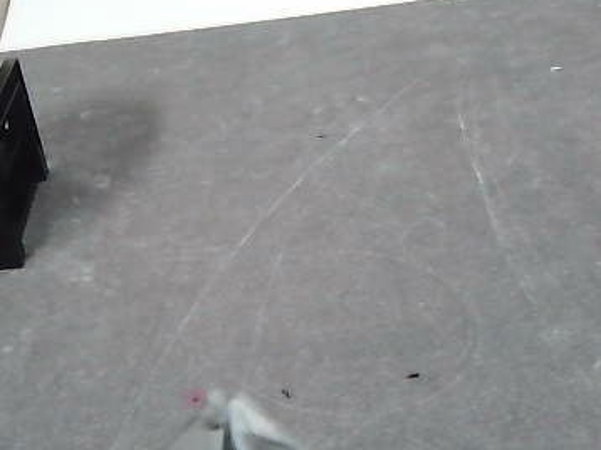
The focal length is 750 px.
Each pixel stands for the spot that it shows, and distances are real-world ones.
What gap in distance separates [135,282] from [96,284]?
2.0 centimetres

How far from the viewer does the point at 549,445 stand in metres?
0.272

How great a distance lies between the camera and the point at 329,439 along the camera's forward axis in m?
0.279

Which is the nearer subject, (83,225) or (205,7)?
(83,225)

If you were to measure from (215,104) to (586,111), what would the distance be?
25.2 centimetres

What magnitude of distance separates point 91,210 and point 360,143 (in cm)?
17.6

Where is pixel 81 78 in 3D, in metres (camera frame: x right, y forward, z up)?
(-0.186, 0.638, 0.125)

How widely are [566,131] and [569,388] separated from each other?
0.231 metres

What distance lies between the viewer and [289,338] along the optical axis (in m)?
0.330

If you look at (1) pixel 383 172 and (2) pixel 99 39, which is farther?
(2) pixel 99 39

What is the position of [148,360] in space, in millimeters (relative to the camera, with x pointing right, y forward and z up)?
(-66, 322, -59)

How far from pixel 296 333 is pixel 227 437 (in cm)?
22.4

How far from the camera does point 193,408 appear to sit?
296mm

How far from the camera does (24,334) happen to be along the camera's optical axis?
0.341 meters

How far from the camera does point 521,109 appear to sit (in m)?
0.521

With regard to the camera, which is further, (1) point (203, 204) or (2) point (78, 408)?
(1) point (203, 204)

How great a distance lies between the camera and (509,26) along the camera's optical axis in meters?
0.666

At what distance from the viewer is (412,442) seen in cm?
27.6

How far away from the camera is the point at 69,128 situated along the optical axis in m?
0.548

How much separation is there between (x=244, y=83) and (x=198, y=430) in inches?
20.15

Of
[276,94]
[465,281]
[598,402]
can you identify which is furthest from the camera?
[276,94]

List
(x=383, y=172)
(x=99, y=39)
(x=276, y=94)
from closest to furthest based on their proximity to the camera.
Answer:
(x=383, y=172), (x=276, y=94), (x=99, y=39)

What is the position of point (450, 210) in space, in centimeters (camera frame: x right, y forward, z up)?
(7.9, 41.4, 0.7)
